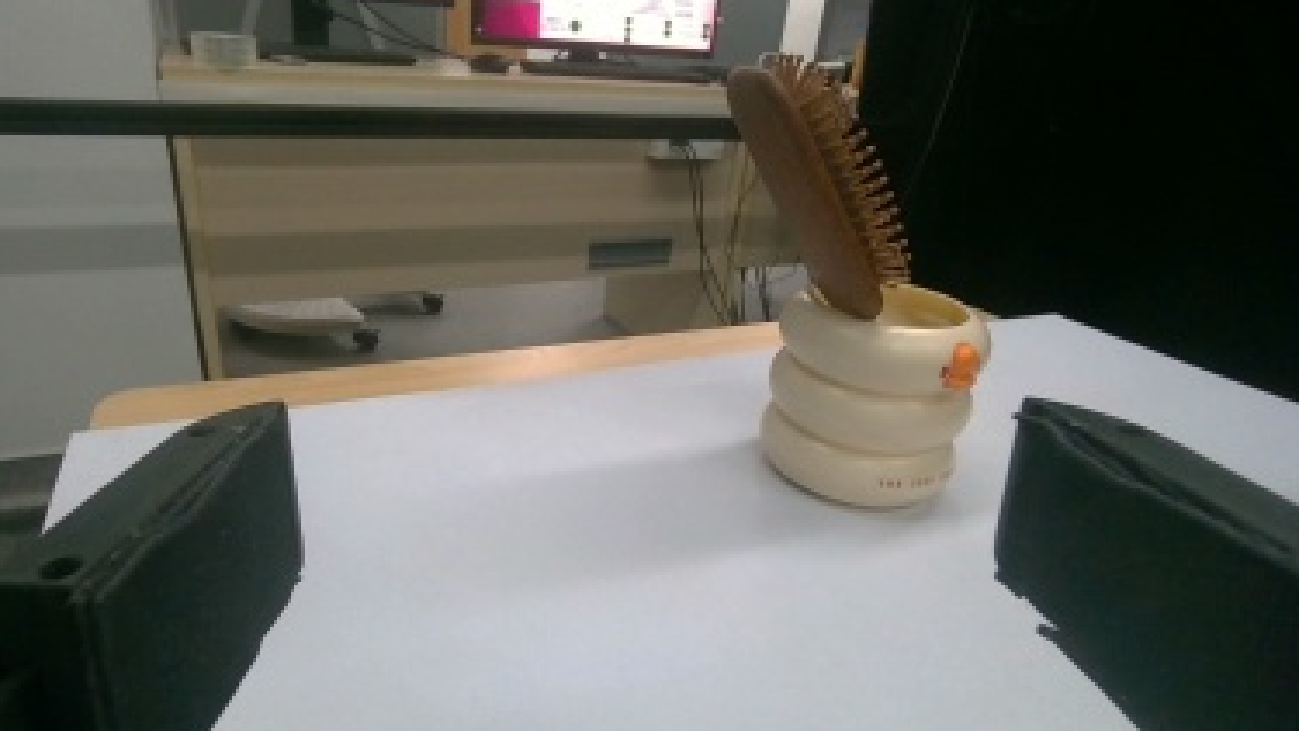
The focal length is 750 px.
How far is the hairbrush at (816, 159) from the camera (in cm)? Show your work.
Real span: about 11.3 cm
Edge pixels: (772, 67), (882, 298)
Span in pixels = sqrt((882 - 772)^2 + (298 - 67)^2) = 256 px
Depth = focal length * real span / span in pixels = 750 * 11.3 / 256 = 33.1 cm
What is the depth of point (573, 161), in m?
1.560
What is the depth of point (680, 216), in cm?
172.2
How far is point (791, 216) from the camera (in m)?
0.349
